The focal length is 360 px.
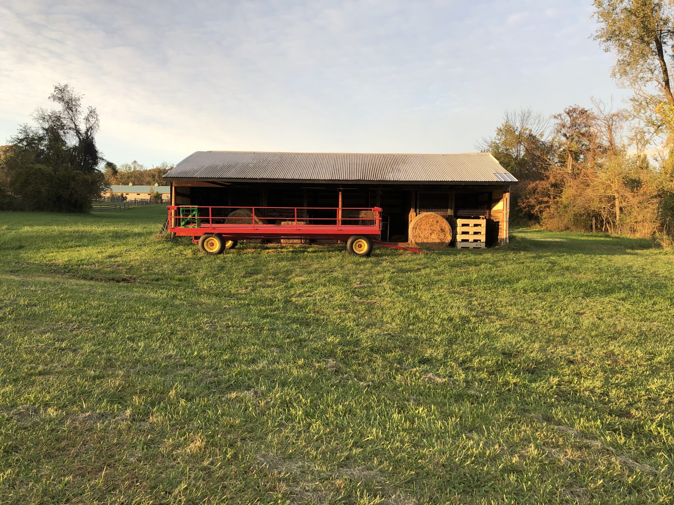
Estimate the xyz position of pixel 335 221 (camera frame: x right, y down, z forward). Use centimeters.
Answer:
(-5, -138, 1593)

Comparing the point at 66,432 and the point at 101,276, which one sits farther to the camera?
the point at 101,276

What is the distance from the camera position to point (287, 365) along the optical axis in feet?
12.7

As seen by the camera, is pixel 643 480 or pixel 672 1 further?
pixel 672 1

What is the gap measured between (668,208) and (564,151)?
19.7 m

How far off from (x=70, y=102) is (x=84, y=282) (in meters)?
45.1

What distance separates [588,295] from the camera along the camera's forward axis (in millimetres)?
7531

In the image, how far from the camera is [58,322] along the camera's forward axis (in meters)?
4.94

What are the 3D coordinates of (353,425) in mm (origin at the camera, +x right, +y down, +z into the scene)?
(132, 1348, 2799)

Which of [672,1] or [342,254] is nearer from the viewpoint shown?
[342,254]

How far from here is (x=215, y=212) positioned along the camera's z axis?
16.2 meters

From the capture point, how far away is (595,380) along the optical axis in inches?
146

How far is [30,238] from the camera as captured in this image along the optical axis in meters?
13.8

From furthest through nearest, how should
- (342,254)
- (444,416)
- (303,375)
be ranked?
(342,254)
(303,375)
(444,416)

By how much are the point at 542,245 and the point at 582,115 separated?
24153 millimetres

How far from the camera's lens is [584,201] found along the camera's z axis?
2442 cm

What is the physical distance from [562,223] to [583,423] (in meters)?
29.4

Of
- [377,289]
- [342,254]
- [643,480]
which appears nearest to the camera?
[643,480]

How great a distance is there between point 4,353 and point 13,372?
64cm

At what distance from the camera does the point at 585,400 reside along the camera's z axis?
3.37 meters

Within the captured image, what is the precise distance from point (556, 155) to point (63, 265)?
3970cm

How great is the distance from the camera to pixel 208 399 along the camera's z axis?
3148mm

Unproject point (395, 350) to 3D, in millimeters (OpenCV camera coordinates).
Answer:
(717, 1206, 4426)
